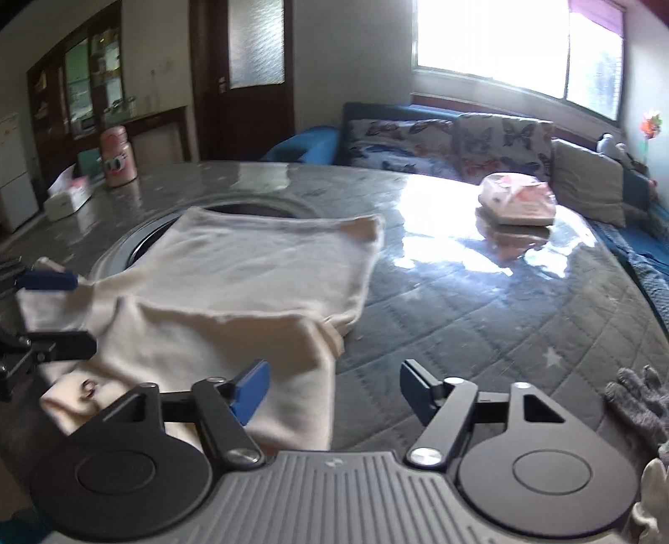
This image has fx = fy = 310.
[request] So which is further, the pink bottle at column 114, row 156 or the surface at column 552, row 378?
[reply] The pink bottle at column 114, row 156
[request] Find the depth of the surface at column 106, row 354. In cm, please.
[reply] 19.5 centimetres
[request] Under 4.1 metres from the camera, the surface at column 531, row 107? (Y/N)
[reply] Y
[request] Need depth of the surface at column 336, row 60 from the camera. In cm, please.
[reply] 171.9 centimetres
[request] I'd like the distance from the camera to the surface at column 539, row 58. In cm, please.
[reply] 179.1 centimetres
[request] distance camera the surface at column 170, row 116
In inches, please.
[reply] 77.8 inches
